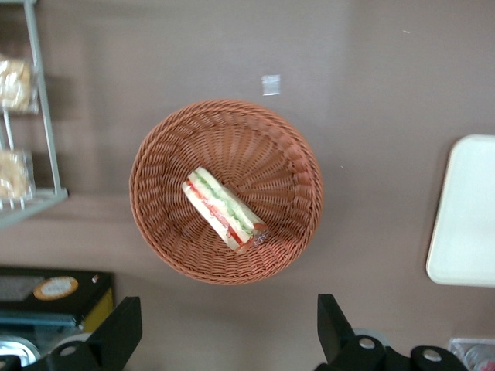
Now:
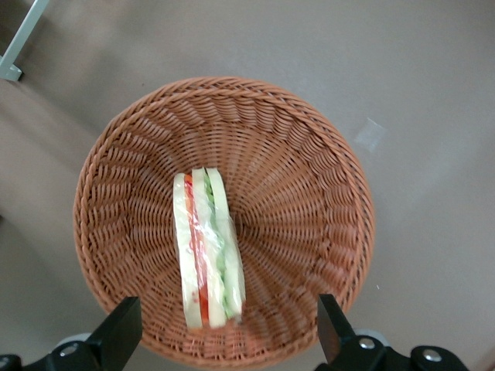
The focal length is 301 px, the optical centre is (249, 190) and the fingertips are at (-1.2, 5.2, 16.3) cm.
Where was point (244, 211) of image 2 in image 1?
[235, 180]
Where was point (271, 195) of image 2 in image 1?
[251, 164]
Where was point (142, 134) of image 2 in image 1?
[158, 152]
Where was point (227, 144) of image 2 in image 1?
[211, 140]
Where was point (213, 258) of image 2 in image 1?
[225, 212]
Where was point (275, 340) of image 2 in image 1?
[298, 235]
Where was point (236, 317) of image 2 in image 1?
[253, 230]
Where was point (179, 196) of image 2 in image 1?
[189, 194]
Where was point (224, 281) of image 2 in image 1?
[237, 219]
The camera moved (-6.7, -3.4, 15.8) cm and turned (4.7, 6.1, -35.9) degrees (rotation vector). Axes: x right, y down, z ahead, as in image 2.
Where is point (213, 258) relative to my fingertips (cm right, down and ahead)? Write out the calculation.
Same point in image 1: (225, 212)
Lens distortion: small
Corrected for the turn = (225, 212) rotated by (-4.7, -6.1, 35.9) degrees = (178, 207)
Shift in y = 207 − 258 = -51 px
Pixels from centre = 207 − 190 = 17 px
Depth = (focal length × move down − pixels from centre × move ahead) ÷ shift = (301 × (-3.4) − 17 × 15.8) ÷ (-51) = (-1023.4 − 268.6) ÷ (-51) = -1292 ÷ (-51) = 25.3 cm
Right of the camera = (x − centre x) × depth ÷ focal length = (213 − 249) × 25.3 ÷ 301 = -3.0 cm
Down from the camera = (y − centre y) × depth ÷ focal length = (258 − 190) × 25.3 ÷ 301 = 5.7 cm
Offset = (right, down, depth) − fingertips = (-3.0, 5.7, 25.3) − (-1.2, 5.2, 16.3) = (-1.8, 0.5, 9.0) cm
Between the fingers? no
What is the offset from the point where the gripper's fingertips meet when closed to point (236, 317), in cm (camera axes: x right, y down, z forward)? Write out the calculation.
Same point in image 1: (253, 230)
Lens distortion: small
Corrected for the turn = (253, 230) rotated by (-4.7, -6.1, 35.9) degrees = (190, 239)
Shift in y = 239 − 317 = -78 px
Pixels from centre = 239 − 190 = 49 px
Depth = (focal length × move down − pixels from centre × move ahead) ÷ shift = (301 × (-3.4) − 49 × 15.8) ÷ (-78) = (-1023.4 − 774.2) ÷ (-78) = -1797.6 ÷ (-78) = 23.0 cm
Right of the camera = (x − centre x) × depth ÷ focal length = (236 − 249) × 23.0 ÷ 301 = -1.0 cm
Down from the camera = (y − centre y) × depth ÷ focal length = (317 − 190) × 23.0 ÷ 301 = 9.7 cm
Offset = (right, down, depth) − fingertips = (-1.0, 9.7, 23.0) − (-1.2, 5.2, 16.3) = (0.2, 4.5, 6.7) cm
Between the fingers? no
